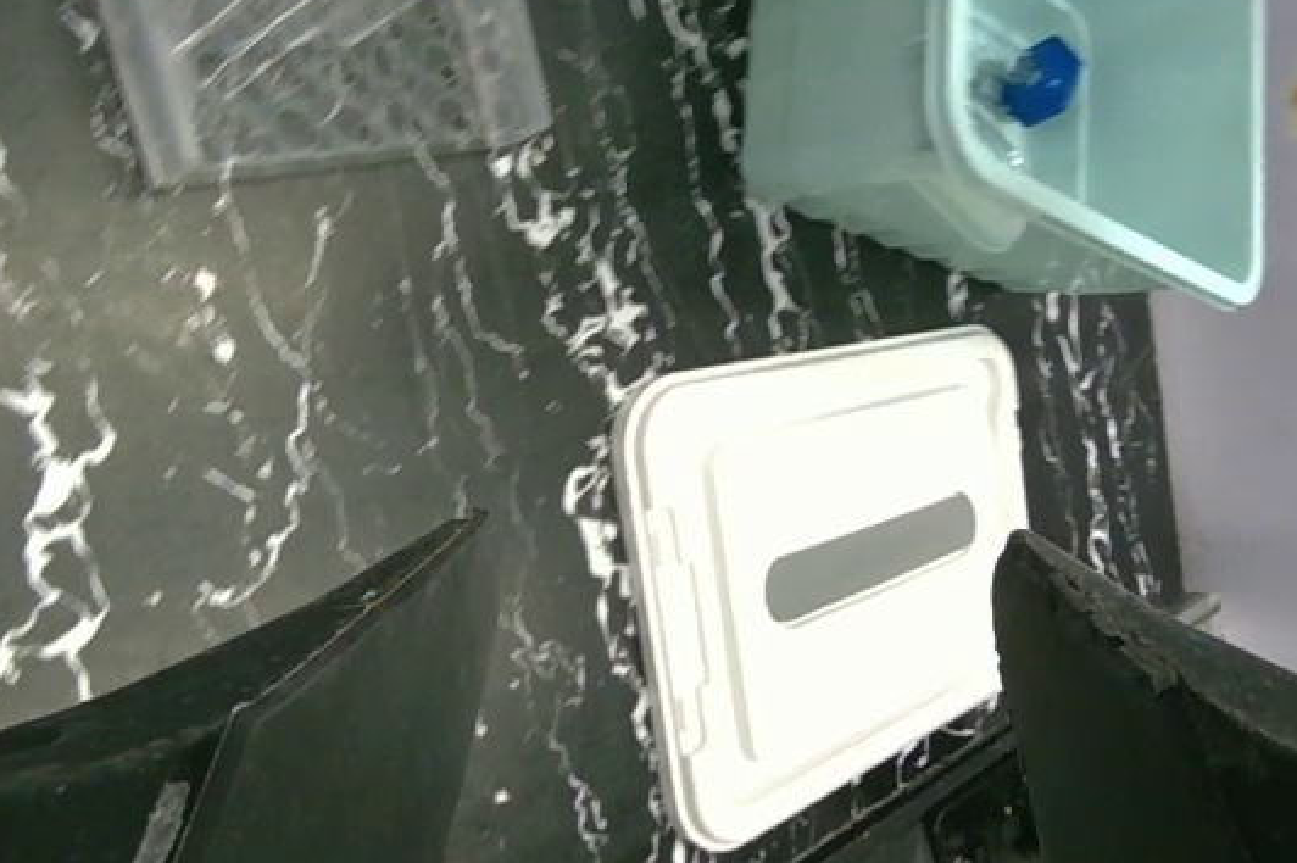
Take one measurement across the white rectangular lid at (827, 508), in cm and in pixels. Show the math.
Real span ≈ 21.1 cm
Edge pixels: (803, 353), (868, 767)
Apparent span = √((868 - 803)² + (767 - 353)²) = 419 px
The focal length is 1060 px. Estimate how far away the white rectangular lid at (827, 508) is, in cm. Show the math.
Distance = focal length · real span / apparent span = 1060 · 21.1 / 419 = 53.4 cm
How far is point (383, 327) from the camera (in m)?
0.383
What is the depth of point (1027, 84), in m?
0.627
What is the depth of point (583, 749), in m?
0.435
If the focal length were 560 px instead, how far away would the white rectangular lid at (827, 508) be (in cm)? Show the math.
Distance = focal length · real span / apparent span = 560 · 21.1 / 419 = 28.2 cm
